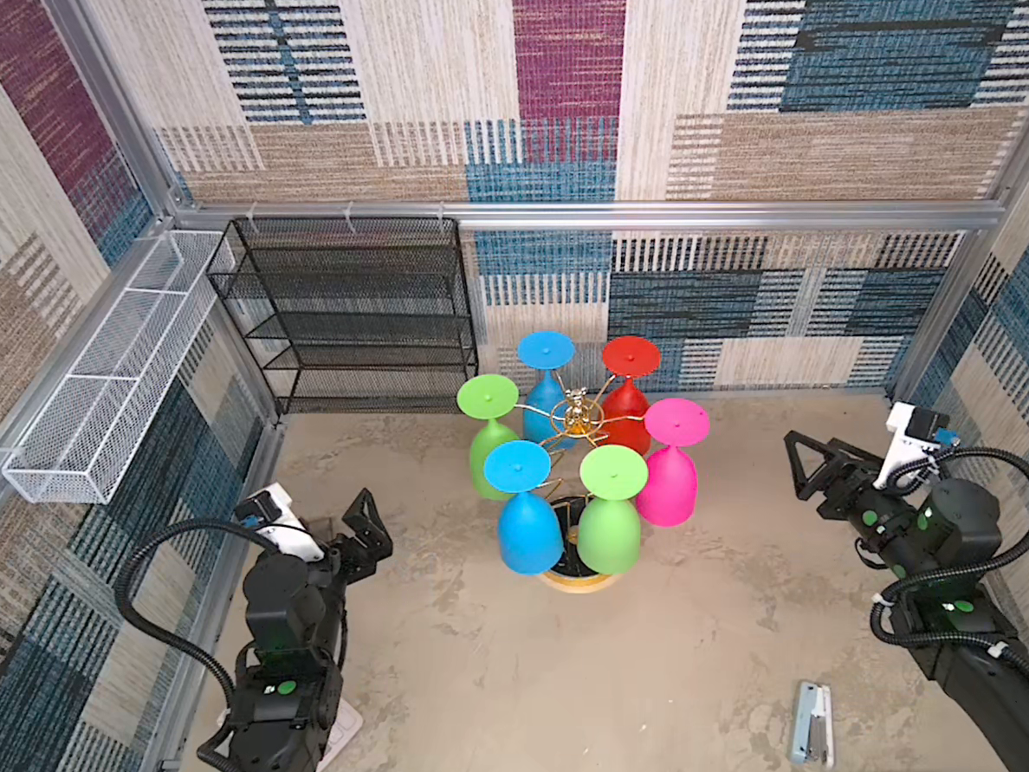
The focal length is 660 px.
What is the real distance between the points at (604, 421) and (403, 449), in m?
0.492
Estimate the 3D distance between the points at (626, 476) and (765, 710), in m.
0.394
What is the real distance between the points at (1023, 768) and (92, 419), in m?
0.946
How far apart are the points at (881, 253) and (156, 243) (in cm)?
107.1
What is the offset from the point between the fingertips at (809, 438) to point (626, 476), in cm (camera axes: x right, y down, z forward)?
-21.7, 4.3, -3.7
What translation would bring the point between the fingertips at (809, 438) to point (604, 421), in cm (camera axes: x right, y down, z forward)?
-23.8, -2.2, 3.2
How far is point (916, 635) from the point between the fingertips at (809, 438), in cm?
25.3
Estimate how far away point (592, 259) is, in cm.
104.8
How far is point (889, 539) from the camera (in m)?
0.665
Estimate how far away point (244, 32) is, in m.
0.779
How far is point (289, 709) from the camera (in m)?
0.564
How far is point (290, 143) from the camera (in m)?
0.886
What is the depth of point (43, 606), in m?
0.722
